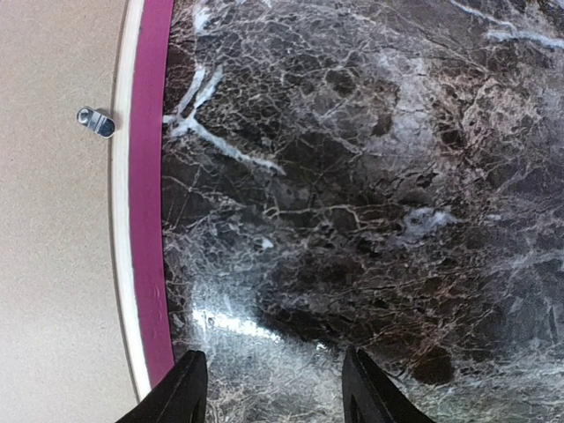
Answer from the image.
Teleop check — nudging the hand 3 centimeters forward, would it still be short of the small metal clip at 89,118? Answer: Yes.
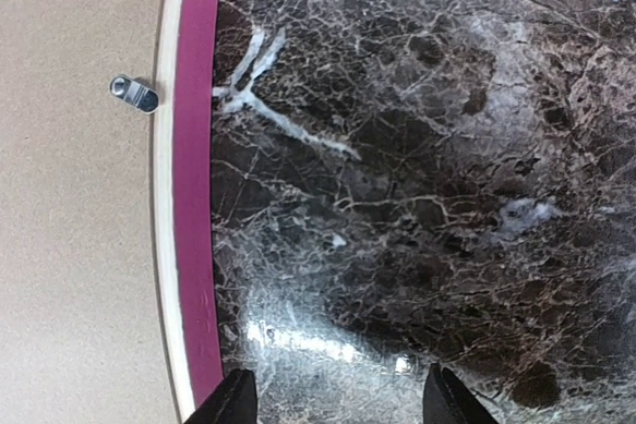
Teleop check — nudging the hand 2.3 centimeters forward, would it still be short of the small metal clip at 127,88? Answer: Yes.
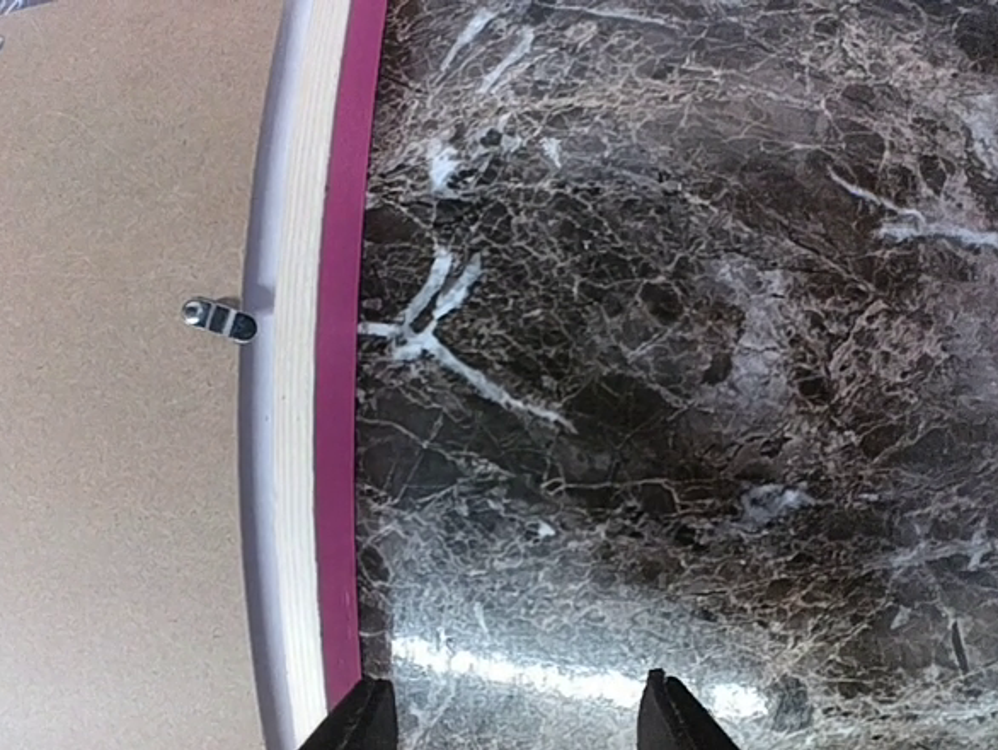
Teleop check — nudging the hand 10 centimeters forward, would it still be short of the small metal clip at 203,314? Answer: No.
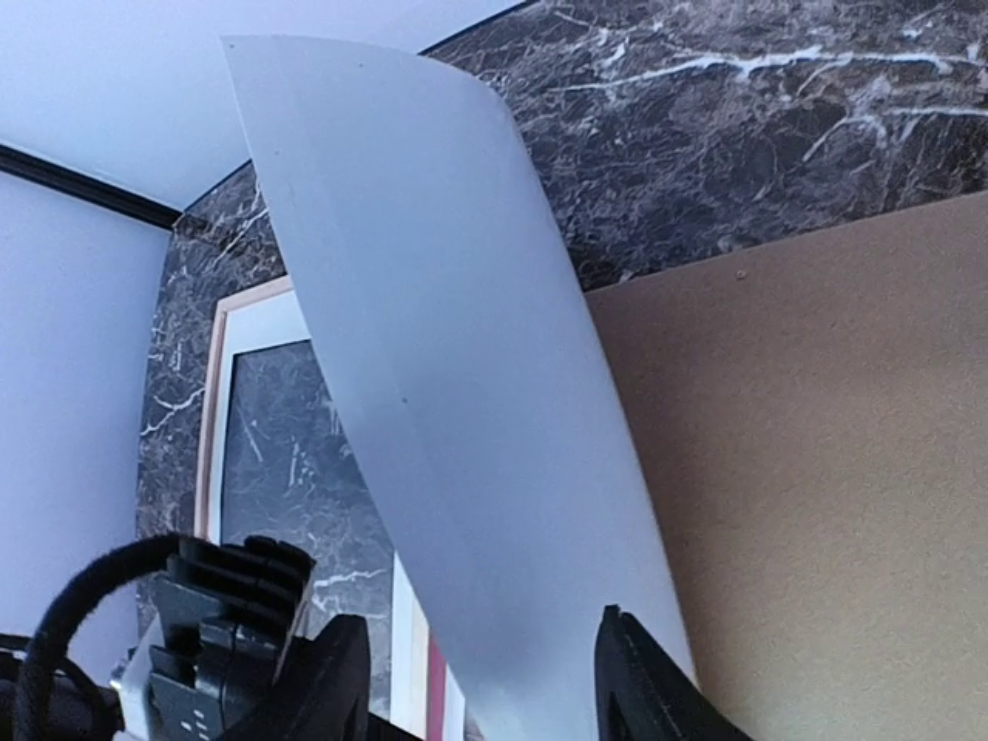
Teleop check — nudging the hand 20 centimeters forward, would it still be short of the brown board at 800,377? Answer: No.
